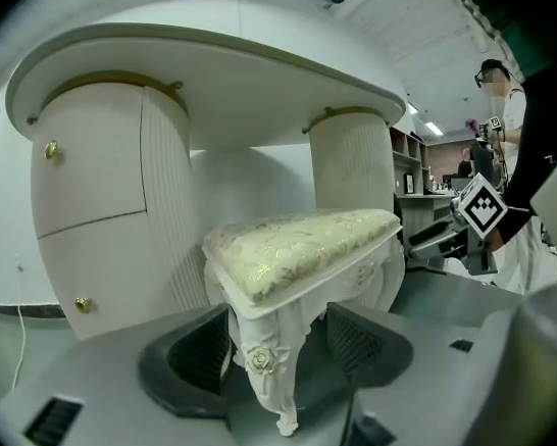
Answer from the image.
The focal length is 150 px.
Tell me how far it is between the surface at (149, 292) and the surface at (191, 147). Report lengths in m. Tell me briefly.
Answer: Around 0.561 m.
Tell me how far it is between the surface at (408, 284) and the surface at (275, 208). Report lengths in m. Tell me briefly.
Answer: Around 0.768 m.
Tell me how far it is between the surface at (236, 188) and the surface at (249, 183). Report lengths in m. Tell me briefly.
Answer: Around 0.068 m.
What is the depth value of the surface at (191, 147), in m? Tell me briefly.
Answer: Somewhere near 0.542 m.
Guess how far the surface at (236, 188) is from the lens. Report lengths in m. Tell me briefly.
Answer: 0.703 m or so.
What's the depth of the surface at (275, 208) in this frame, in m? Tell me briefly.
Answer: Its depth is about 0.788 m.
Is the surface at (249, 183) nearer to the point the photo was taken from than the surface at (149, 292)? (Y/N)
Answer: N.
